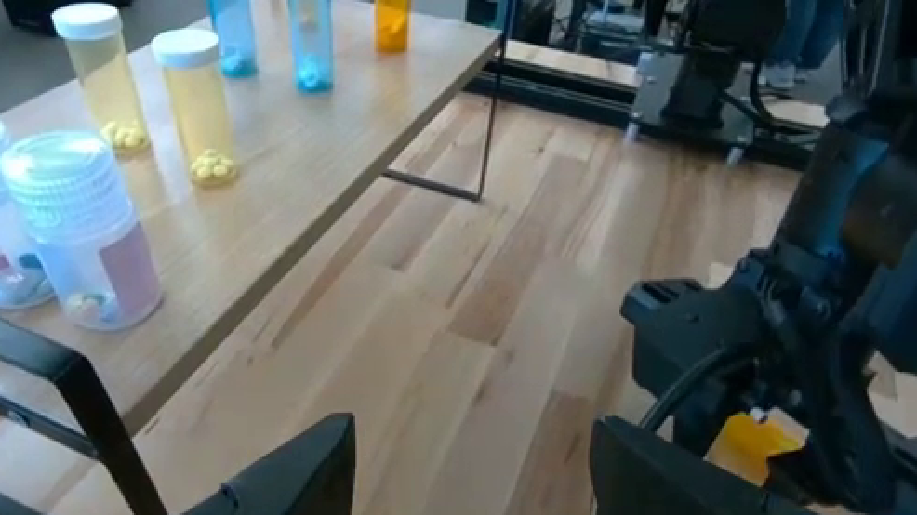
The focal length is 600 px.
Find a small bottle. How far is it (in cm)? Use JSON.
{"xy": [60, 170], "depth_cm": 16.9}
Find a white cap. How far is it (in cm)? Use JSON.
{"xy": [185, 47], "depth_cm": 24.3}
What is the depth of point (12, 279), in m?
0.21
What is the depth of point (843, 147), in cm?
21.3
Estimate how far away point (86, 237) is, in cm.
18.0
